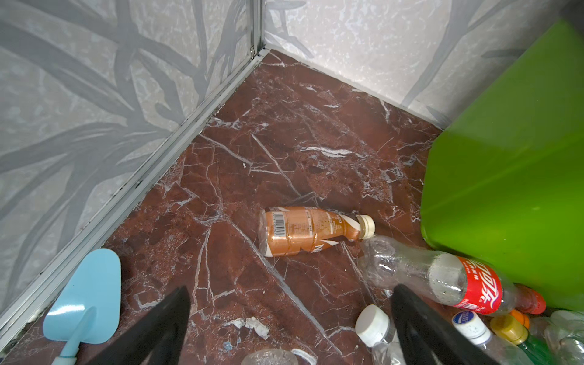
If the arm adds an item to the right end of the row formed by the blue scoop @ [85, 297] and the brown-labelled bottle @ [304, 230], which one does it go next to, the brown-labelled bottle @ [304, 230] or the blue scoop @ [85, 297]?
The brown-labelled bottle
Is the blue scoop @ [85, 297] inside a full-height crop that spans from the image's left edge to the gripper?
Yes
